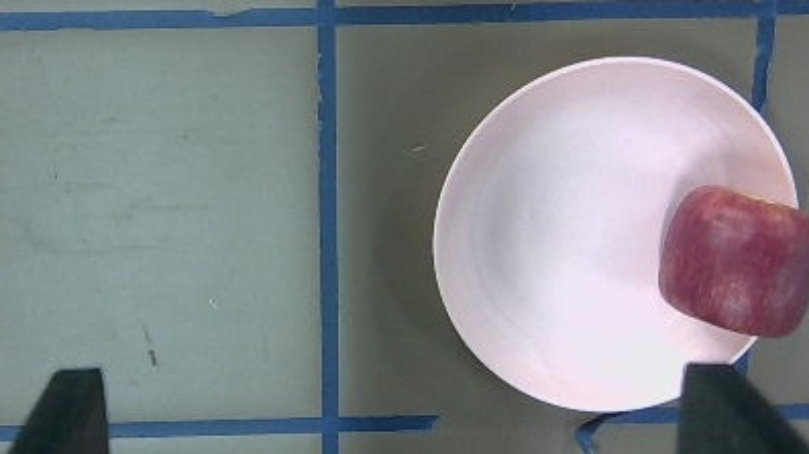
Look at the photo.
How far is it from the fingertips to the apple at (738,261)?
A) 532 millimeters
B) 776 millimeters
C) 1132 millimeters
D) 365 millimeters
D) 365 millimeters
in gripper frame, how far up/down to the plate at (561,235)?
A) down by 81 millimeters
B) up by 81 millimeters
A) down by 81 millimeters
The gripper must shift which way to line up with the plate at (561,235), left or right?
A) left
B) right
B) right
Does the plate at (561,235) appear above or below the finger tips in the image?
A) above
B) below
A) above
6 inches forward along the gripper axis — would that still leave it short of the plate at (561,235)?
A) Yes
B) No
A) Yes
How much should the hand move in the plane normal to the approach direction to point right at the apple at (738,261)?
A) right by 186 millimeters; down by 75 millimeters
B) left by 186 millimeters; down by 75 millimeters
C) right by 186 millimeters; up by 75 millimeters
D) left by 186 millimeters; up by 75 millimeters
A) right by 186 millimeters; down by 75 millimeters
